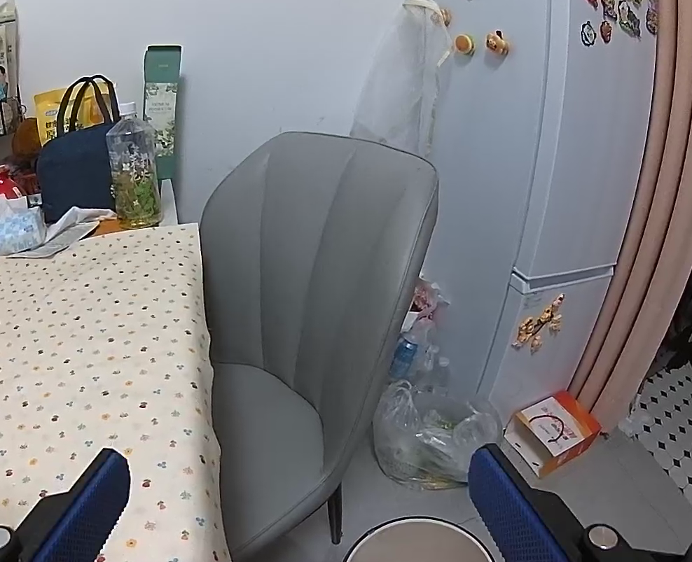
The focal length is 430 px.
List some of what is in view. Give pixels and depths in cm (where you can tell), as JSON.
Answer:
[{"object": "grey chair", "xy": [319, 281], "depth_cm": 73.6}, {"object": "trash bin", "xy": [480, 536]}]

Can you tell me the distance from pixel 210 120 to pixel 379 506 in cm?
114.6

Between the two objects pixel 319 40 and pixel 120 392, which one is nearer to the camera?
pixel 120 392

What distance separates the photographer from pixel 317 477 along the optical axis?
634 mm

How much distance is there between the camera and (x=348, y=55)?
1.131 meters

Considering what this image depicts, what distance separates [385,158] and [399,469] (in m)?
0.839

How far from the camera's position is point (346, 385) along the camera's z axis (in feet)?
2.055

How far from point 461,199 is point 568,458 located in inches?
34.43

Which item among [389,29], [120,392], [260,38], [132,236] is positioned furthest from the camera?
[389,29]

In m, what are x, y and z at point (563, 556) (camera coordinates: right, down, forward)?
(0.044, 0.050, 0.062)

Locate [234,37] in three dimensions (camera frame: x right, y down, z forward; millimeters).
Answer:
(-277, -665, 999)

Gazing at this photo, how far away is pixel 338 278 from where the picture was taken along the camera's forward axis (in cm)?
69.3

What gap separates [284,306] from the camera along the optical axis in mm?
795

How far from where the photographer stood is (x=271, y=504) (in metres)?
0.581

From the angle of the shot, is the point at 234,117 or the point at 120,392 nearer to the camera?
the point at 120,392

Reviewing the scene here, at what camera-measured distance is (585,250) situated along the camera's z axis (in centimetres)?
103.9

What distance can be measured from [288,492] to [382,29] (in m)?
1.211

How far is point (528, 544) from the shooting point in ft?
0.241
